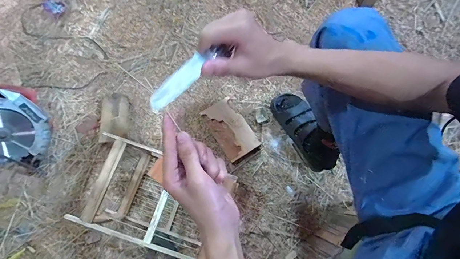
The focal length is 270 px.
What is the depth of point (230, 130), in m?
0.850
